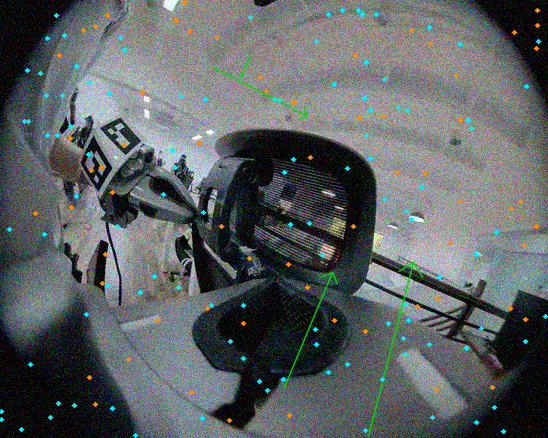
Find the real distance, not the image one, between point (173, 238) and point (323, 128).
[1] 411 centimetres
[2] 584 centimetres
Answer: [1]
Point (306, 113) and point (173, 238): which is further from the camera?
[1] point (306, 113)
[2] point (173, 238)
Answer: [1]
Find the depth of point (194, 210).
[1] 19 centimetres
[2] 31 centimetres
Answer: [1]
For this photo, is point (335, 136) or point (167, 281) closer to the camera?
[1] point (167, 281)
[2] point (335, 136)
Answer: [1]
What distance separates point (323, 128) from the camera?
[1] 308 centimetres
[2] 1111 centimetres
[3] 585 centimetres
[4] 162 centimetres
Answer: [1]
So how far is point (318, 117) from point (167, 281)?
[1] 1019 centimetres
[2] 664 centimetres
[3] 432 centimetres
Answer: [3]
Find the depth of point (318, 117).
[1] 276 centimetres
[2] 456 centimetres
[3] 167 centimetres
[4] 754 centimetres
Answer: [1]
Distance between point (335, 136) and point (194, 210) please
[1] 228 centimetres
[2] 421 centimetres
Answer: [2]
